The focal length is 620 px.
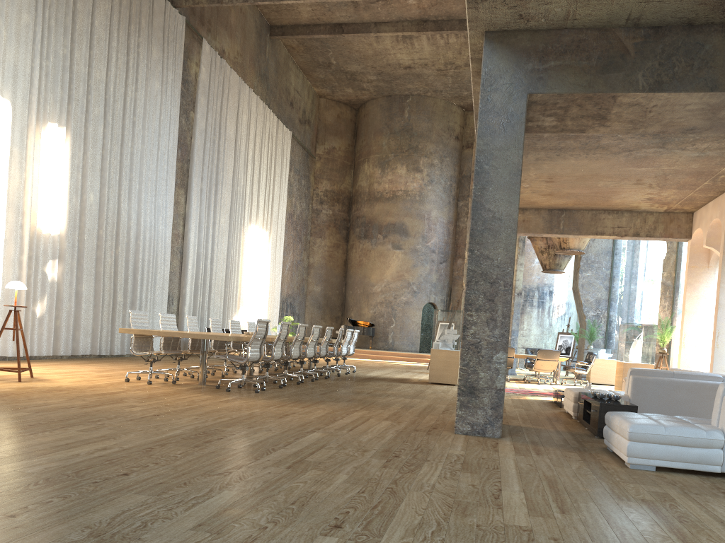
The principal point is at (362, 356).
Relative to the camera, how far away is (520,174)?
5859 mm

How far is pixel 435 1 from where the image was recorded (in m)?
19.5

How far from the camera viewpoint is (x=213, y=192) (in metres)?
18.1

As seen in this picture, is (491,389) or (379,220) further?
(379,220)

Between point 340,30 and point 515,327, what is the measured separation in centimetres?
1187

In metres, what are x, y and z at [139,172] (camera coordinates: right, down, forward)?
(-5.17, -4.25, 14.46)

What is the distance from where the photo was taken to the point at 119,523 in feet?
8.77

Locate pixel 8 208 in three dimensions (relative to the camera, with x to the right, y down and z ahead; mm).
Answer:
(-6086, -2533, 10685)

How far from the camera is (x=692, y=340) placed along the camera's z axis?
12701 millimetres

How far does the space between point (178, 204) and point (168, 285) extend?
2180 mm

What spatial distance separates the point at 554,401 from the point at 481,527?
793 cm

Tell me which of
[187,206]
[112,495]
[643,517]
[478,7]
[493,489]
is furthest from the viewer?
[187,206]

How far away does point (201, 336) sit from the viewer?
8165 mm

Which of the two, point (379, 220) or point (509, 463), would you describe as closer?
point (509, 463)

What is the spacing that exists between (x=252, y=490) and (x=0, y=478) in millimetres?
1310

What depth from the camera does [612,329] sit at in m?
25.7

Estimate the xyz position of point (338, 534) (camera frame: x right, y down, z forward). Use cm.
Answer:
(-11, 79, 274)

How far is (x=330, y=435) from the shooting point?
537cm

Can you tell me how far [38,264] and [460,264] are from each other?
2040 centimetres

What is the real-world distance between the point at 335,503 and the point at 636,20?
200 inches

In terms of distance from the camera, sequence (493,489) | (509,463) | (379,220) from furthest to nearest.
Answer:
(379,220) > (509,463) > (493,489)

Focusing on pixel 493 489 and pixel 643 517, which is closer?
pixel 643 517

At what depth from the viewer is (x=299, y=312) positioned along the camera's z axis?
1091 inches
